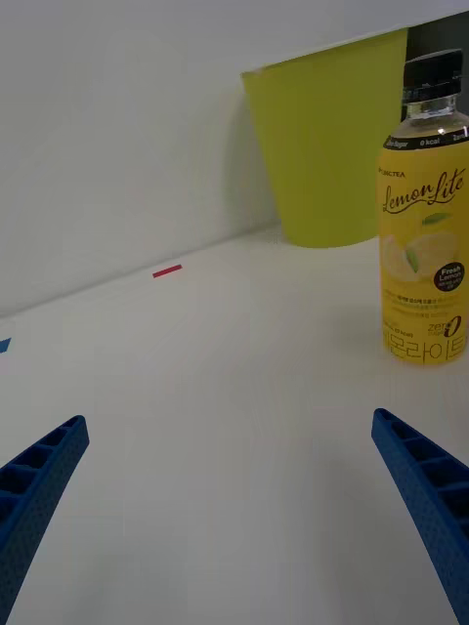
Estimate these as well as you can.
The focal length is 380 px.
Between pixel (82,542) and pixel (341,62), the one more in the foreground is pixel (82,542).
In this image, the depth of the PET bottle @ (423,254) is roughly 25.0 centimetres.
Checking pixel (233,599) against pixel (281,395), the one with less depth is pixel (233,599).
